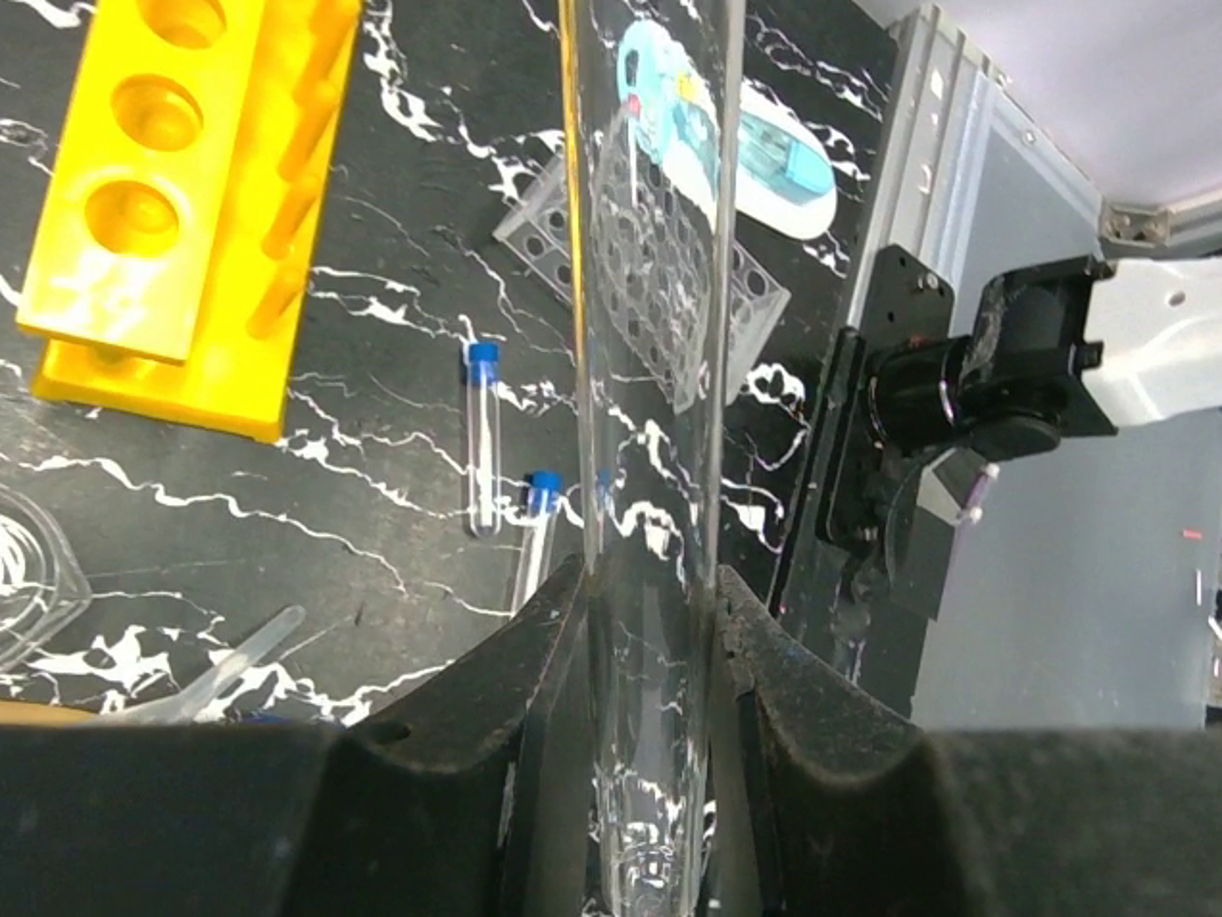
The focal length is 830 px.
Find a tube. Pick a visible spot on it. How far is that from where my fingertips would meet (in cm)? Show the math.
Where the fingertips would meet: pixel (649, 568), depth ≈ 14.9 cm
Tube: pixel (483, 471), depth ≈ 36.4 cm
Forward = object depth − fingertip depth = 36.4 − 14.9 = 21.5 cm
Right of the fingertips ≈ -7.6 cm
Down from the fingertips ≈ -1.7 cm
Distance = √(forward² + right² + down²) = √(21.5² + (-7.6)² + (-1.7)²) = 22.9 cm
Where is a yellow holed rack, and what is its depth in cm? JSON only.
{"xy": [177, 222], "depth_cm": 22.8}
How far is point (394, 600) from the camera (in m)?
0.34
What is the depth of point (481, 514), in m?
0.36
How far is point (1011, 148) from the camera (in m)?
0.62
